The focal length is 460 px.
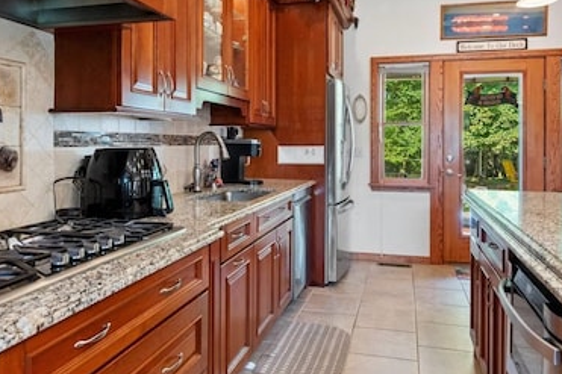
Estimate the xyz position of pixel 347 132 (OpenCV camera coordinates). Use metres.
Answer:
(0.61, -0.51, 4.15)

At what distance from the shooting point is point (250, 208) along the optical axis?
2372mm

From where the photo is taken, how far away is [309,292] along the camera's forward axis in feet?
12.6

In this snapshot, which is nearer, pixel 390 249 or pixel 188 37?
pixel 188 37

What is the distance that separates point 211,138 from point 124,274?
1.97m

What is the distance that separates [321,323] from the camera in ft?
10.6

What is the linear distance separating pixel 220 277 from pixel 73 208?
690 mm

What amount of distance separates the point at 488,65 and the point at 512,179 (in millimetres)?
1173

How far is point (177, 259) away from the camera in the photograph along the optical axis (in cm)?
148

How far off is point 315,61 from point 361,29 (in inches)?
49.5

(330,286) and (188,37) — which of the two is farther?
(330,286)

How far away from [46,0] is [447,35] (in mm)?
4026

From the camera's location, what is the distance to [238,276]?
7.46 ft

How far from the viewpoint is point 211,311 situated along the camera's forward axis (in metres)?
1.96

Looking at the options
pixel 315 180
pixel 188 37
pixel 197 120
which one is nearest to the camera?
pixel 188 37

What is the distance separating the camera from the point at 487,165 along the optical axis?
4.69m

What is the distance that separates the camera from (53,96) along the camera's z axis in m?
1.81

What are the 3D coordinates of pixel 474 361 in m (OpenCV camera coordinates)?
(1.09, 0.97, 2.69)

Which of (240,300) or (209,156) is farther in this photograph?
(209,156)

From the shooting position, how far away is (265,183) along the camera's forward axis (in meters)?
3.58

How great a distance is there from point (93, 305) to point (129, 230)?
505 millimetres

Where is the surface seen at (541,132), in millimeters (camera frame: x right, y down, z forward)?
(2557, -546, 4483)

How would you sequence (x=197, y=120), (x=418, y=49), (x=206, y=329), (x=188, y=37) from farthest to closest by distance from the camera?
(x=418, y=49), (x=197, y=120), (x=188, y=37), (x=206, y=329)
